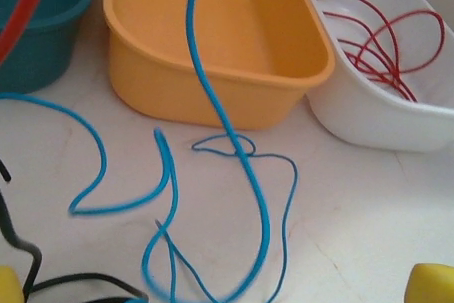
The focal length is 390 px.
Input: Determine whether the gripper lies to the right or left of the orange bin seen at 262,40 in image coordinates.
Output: Left
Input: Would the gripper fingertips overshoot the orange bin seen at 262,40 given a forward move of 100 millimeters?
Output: No
